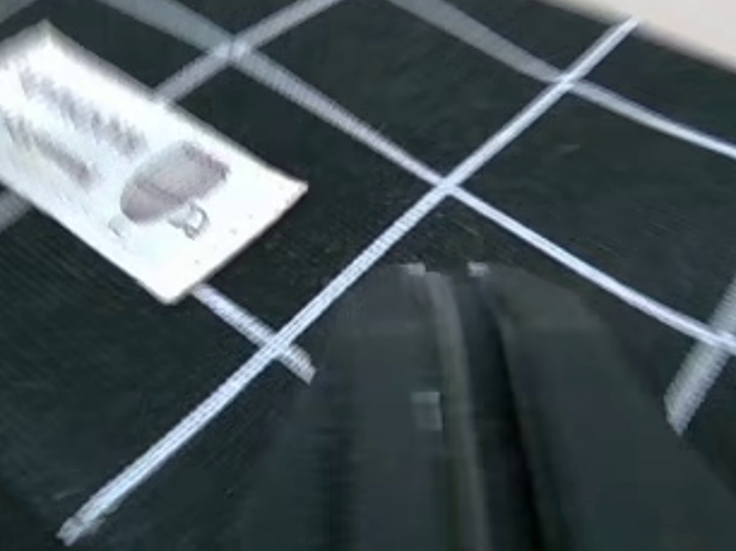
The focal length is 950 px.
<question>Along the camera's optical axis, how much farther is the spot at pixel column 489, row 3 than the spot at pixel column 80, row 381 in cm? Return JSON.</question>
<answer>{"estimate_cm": 6.5}</answer>
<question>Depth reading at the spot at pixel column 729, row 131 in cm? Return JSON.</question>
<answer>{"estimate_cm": 15.3}</answer>
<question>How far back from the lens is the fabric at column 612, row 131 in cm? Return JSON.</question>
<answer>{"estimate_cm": 15.2}</answer>
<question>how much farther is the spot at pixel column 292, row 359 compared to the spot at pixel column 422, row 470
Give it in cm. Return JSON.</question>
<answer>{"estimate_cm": 5.3}</answer>
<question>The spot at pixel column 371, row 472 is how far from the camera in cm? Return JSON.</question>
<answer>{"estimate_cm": 6.4}</answer>
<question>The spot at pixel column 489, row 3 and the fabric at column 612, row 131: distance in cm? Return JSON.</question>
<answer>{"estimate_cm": 4.1}</answer>
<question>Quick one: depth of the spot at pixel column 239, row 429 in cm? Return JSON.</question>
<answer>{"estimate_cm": 11.0}</answer>
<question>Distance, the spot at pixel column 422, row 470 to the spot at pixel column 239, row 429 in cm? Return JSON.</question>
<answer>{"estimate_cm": 4.9}</answer>
